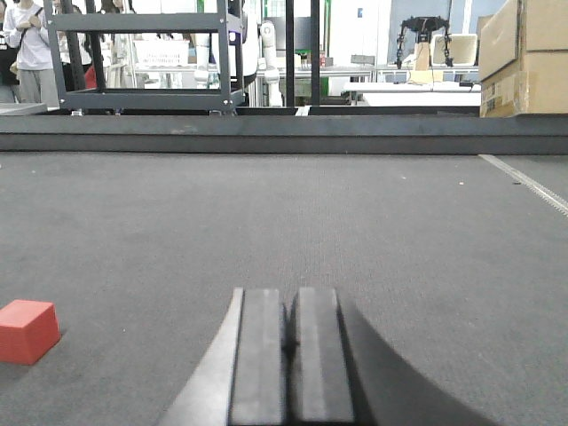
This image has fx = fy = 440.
- nearer of point (187,124) and point (196,296): point (196,296)
- nearer of point (92,353) and point (101,257): point (92,353)
- measured distance point (196,296) to point (187,124): 633 millimeters
- point (164,155) depth: 979 millimeters
- camera depth of point (299,153): 970 millimeters
- depth reading for point (526,161): 869 millimeters
